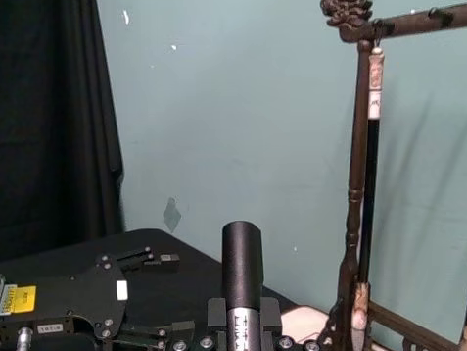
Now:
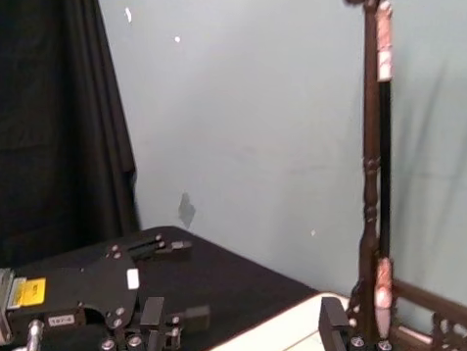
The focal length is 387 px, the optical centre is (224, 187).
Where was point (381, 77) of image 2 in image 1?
[370, 116]
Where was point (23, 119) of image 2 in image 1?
[13, 113]
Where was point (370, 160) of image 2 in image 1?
[355, 190]
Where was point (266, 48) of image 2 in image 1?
[262, 66]
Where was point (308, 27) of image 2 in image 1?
[304, 51]
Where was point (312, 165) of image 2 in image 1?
[299, 183]
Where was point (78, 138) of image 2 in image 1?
[67, 135]
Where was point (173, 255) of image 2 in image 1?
[161, 267]
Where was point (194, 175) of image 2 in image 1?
[182, 181]
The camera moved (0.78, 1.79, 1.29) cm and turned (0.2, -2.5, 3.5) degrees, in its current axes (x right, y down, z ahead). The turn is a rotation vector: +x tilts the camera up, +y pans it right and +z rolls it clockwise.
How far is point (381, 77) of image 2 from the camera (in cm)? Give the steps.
Match in image 1: (370, 116)
Lens distortion: small
With the camera's turn undone = (370, 116) rotated by (-0.2, 2.5, -3.5) degrees = (385, 107)
Disparity in y = 107 - 77 = 30 px
Pixels from centre = 107 - 187 = -80 px
Depth = (focal length · move down - pixels from centre · move ahead) / disparity = (387 · 1.79 - (-80) · 1.29) / 30 = (692.73 - (-103.2)) / 30 = 795.93 / 30 = 26.5 cm
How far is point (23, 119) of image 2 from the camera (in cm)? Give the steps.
Match in image 1: (13, 113)
Lens distortion: small
With the camera's turn undone = (13, 113) rotated by (-0.2, 2.5, -3.5) degrees = (31, 128)
Disparity in y = 128 - 119 = 9 px, too small to triangulate
Depth ≈ 80.6 cm
